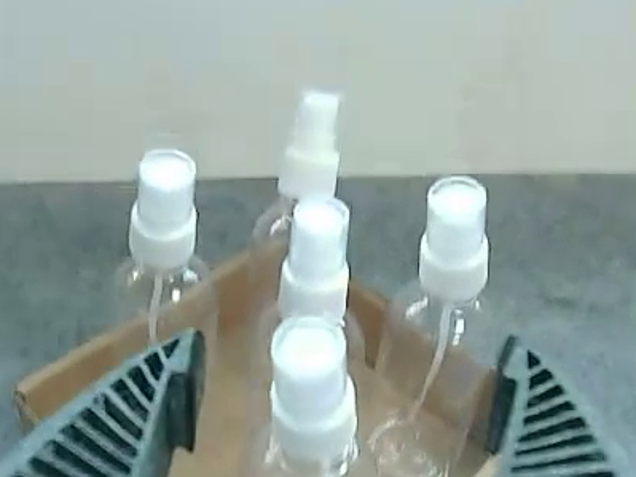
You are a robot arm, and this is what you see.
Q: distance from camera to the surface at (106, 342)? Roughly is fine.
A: ~12in
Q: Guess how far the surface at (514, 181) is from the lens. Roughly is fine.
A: ~20in
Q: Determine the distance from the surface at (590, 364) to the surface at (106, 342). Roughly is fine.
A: ~9in
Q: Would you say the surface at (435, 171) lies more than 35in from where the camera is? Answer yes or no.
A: no
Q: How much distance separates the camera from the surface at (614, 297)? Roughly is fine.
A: ~16in
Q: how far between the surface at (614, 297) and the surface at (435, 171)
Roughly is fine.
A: ~6in
